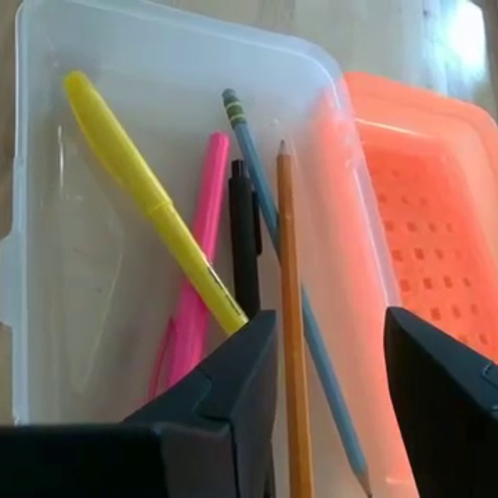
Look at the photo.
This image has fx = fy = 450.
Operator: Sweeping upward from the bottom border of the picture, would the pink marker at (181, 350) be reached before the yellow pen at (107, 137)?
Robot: yes
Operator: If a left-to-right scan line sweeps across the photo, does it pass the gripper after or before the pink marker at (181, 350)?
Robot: after
